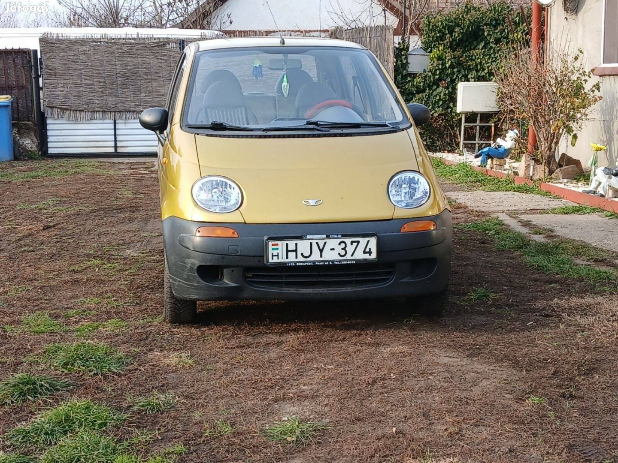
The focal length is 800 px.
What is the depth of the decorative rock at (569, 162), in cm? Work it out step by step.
Edges: (558, 160), (583, 169)
Real size ≈ 35.0 cm
Size in pixels = √((583 - 558)² + (169 - 160)²) = 27 px
Depth = focal length × real size / size in pixels = 800 × 35.0 / 27 = 1037.0 cm
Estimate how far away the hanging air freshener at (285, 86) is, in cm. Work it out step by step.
Edges: (285, 72), (285, 97)
Real size ≈ 16.4 cm
Size in pixels = 97 - 72 = 25 px
Depth = focal length × real size / size in pixels = 800 × 16.4 / 25 = 524.8 cm
